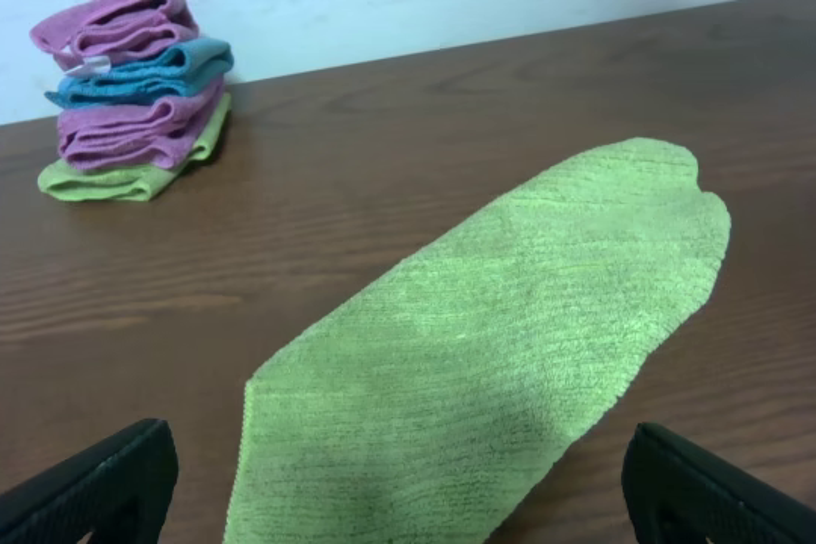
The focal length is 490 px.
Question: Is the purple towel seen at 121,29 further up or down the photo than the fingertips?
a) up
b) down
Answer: a) up

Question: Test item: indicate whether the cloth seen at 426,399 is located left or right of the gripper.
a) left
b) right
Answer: b) right

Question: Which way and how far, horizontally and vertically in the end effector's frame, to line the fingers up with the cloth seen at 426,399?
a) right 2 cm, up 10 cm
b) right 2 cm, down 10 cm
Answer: b) right 2 cm, down 10 cm

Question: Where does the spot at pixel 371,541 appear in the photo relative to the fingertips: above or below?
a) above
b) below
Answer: b) below

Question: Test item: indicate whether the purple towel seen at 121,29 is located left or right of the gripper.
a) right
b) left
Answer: b) left

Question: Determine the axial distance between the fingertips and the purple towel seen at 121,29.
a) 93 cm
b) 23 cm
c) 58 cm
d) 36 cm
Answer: d) 36 cm

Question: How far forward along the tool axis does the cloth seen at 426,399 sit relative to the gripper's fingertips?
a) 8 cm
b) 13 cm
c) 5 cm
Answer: b) 13 cm

